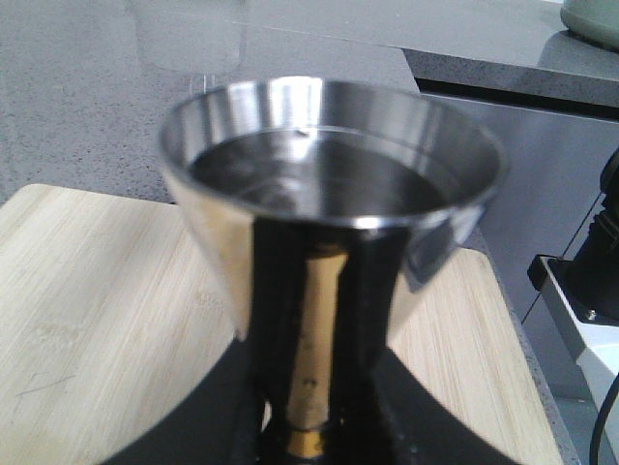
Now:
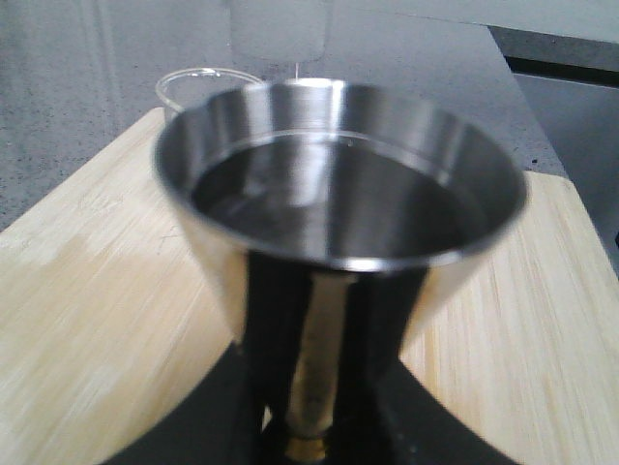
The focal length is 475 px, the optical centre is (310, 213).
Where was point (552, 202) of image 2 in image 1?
[468, 285]
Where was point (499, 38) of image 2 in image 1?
[413, 60]
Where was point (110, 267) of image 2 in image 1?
out of view
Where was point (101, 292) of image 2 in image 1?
out of view
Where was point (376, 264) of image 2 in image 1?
moved
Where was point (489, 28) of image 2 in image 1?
[404, 51]
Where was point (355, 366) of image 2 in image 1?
on the gripper
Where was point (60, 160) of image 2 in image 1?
out of view
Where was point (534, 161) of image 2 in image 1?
hidden
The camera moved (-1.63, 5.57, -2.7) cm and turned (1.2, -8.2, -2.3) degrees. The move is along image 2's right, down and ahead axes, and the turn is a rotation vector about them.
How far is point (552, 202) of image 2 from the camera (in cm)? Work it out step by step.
In image 1: (468, 285)
Lens distortion: small
With the camera's turn undone = (468, 285) rotated by (-1.2, 8.2, 2.3) degrees = (545, 308)
Parallax in y = 308 - 202 = 106 px
Pixels from centre = 308 - 213 = 95 px
Depth = (focal length × move down - pixels from centre × move ahead) / parallax = (475 × 5.57 - 95 × (-2.7)) / 106 = (2645.75 - (-256.5)) / 106 = 2902.25 / 106 = 27.4 cm
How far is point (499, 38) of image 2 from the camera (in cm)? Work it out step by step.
In image 1: (413, 60)
Lens distortion: small
With the camera's turn undone = (413, 60) rotated by (-1.2, 8.2, 2.3) degrees = (492, 70)
Parallax in y = 70 - 38 = 32 px
Pixels from centre = 70 - 213 = -143 px
Depth = (focal length × move down - pixels from centre × move ahead) / parallax = (475 × 5.57 - (-143) × (-2.7)) / 32 = (2645.75 - 386.1) / 32 = 2259.65 / 32 = 70.6 cm
